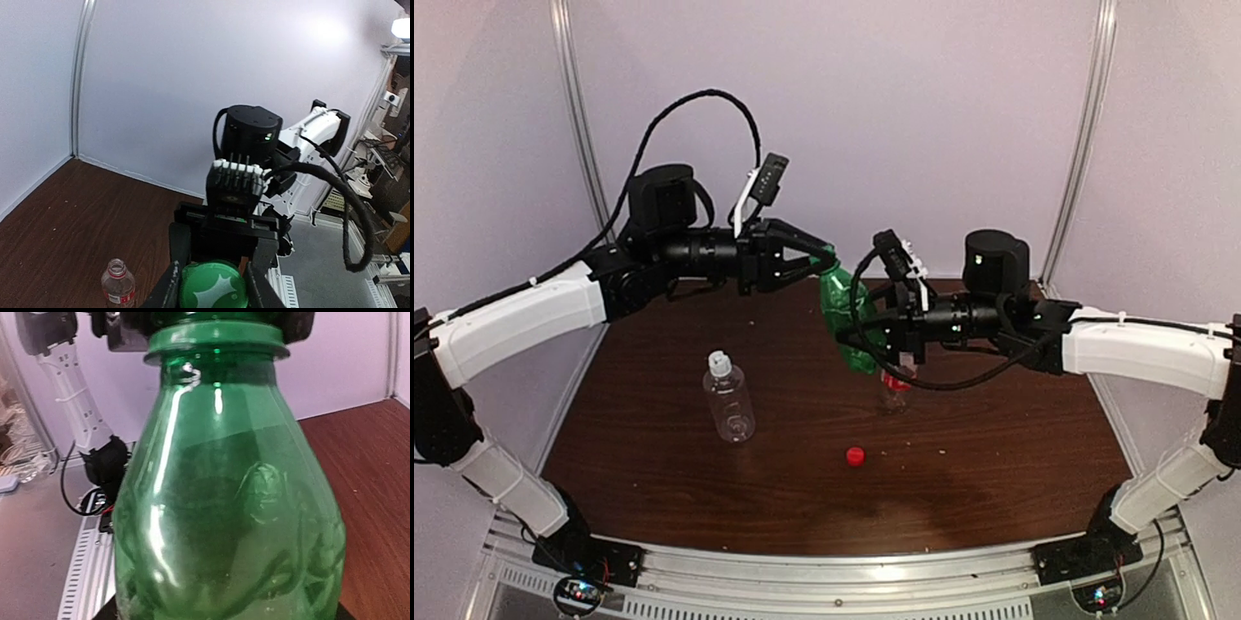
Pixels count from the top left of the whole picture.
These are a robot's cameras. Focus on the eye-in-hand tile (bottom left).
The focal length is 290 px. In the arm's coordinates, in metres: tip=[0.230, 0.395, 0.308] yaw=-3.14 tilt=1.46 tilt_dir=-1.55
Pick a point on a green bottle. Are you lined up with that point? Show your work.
Green bottle: pixel (230, 510)
Going straight down, the gripper lands at: (221, 585)
Gap right in the picture ~ 0.010 m
Gap up in the picture ~ -0.015 m (measured parallel to the ground, though from here the point appears above the landing spot)
Picture right, in the arm's axes = (cos(yaw), sin(yaw)) = (cos(-3.14), sin(-3.14)) = (-1.000, -0.002)
Picture up, in the arm's axes = (-sin(yaw), cos(yaw)) = (0.002, -1.000)
Move = gap right * picture right + gap up * picture up = 0.010 * (-1.000, -0.002) + (-0.015) * (0.002, -1.000) = (-0.010, 0.015) m
New position = tip + move = (0.230, 0.395) + (-0.010, 0.015) = (0.220, 0.410) m
Distance to move = sqrt((-0.010)**2 + 0.015**2) = 0.018 m
Lined up (within 0.02 m)? 0.018 < 0.02, so yes
